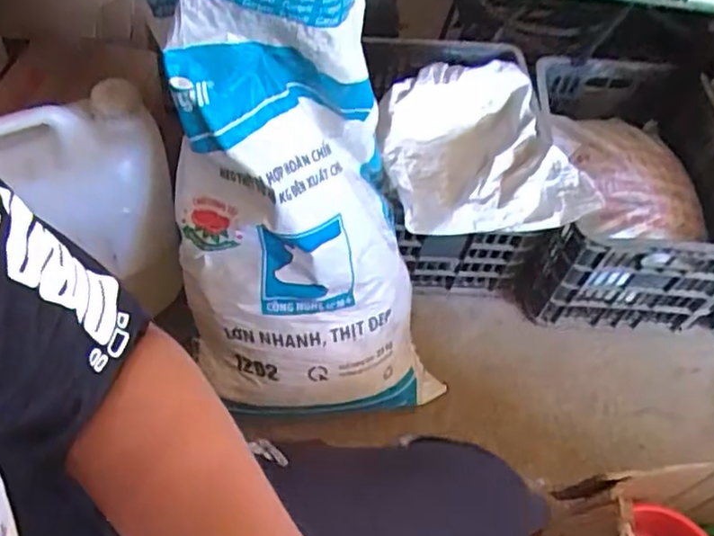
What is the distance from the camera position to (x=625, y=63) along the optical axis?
1.37 meters

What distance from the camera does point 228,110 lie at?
73.4 cm

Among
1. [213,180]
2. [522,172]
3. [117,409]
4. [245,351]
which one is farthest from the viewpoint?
[522,172]

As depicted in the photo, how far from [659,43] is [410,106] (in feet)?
1.92

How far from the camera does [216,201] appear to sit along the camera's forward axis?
2.785 feet

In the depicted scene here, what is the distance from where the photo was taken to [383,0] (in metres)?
1.59

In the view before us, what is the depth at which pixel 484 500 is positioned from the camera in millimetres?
574

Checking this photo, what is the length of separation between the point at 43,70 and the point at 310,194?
763 millimetres

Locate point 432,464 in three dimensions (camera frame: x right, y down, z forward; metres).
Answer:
(0.066, 0.177, 0.594)

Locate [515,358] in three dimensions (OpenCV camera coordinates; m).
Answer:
(0.296, 0.171, 1.269)

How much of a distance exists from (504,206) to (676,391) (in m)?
0.54

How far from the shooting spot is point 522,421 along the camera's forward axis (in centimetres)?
121.9

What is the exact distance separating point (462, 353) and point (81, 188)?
0.76 metres

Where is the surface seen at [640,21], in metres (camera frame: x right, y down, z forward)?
(0.537, -0.475, 1.294)

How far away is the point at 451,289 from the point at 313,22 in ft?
2.55

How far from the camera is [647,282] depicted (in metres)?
1.21

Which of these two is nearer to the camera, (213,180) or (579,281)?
(213,180)

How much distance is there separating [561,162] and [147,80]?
2.723 feet

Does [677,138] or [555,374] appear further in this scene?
[677,138]

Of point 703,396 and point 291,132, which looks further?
point 703,396

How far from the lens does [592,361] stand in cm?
127.9

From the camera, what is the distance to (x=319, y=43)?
2.230ft

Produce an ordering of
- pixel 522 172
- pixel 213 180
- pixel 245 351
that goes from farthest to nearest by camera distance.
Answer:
pixel 522 172 > pixel 245 351 > pixel 213 180
